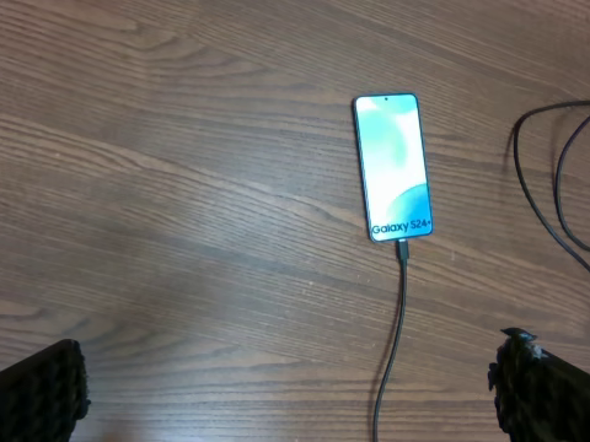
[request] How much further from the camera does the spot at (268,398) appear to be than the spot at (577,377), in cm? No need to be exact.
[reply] approximately 33 centimetres
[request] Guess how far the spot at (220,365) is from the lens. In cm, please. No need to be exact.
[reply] approximately 39 centimetres
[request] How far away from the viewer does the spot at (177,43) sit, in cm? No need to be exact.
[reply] approximately 39 centimetres
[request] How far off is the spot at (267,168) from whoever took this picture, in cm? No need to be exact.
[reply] approximately 41 centimetres
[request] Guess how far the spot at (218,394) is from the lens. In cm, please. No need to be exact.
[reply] approximately 39 centimetres
